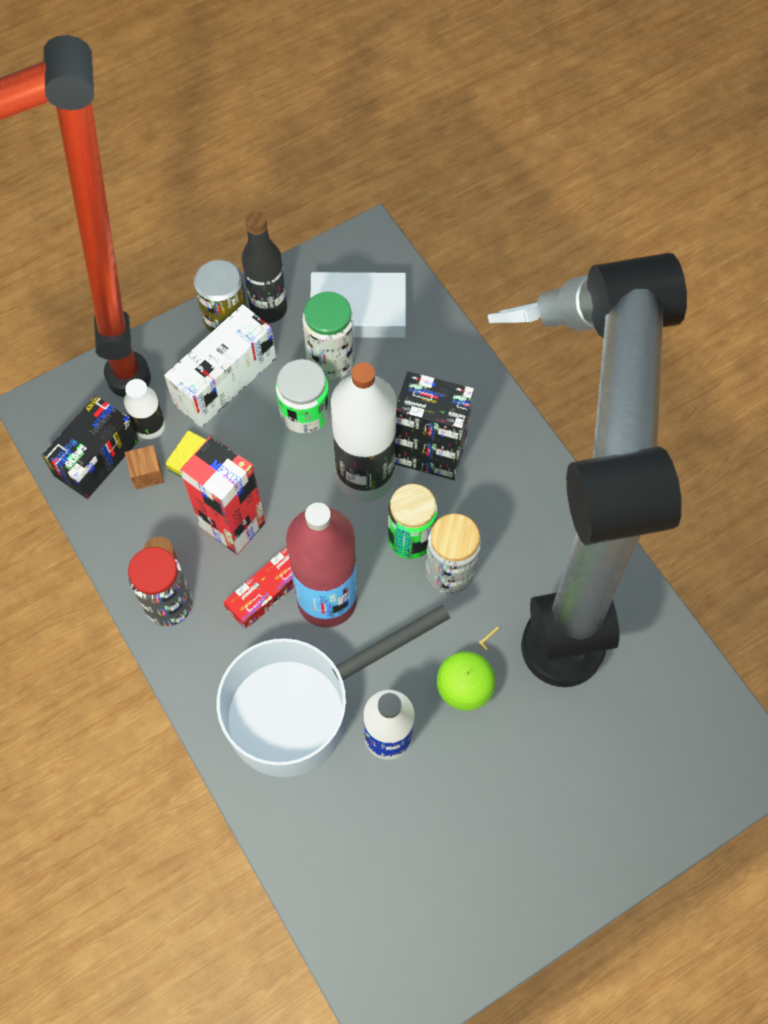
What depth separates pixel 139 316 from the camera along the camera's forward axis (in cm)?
274.9

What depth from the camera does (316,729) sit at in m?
1.689

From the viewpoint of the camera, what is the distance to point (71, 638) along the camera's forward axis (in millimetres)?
2449

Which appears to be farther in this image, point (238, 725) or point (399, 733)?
point (238, 725)

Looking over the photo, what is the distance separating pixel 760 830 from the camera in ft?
7.569

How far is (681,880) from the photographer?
2270 millimetres

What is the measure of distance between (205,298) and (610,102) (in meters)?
1.577

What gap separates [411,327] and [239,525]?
18.12 inches

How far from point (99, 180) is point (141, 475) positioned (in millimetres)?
483

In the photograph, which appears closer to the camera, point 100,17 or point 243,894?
point 243,894

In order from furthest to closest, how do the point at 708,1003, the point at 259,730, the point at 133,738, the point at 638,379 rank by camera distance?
1. the point at 133,738
2. the point at 708,1003
3. the point at 259,730
4. the point at 638,379

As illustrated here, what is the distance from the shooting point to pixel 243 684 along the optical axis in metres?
1.714

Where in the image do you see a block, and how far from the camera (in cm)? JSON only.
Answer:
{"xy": [144, 467], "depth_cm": 180.3}

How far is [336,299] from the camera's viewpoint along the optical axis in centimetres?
180.3

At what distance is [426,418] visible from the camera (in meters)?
1.692

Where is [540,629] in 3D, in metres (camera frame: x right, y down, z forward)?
(0.208, 0.156, 1.621)

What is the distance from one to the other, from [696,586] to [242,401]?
43.36 inches

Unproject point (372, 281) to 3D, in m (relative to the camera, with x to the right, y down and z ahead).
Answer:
(-0.018, -0.368, 1.944)
